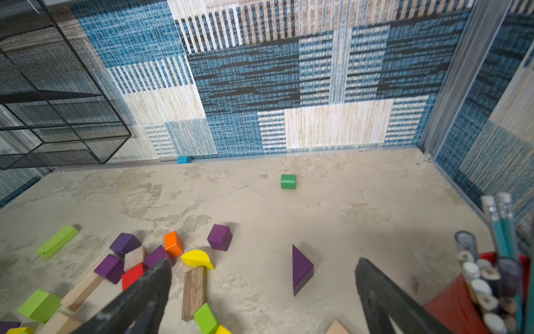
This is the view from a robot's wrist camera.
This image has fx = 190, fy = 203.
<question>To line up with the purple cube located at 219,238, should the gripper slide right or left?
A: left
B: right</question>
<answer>A</answer>
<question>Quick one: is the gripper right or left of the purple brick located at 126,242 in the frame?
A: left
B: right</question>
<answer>B</answer>
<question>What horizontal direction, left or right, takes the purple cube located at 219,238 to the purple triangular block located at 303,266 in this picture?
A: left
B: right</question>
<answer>B</answer>
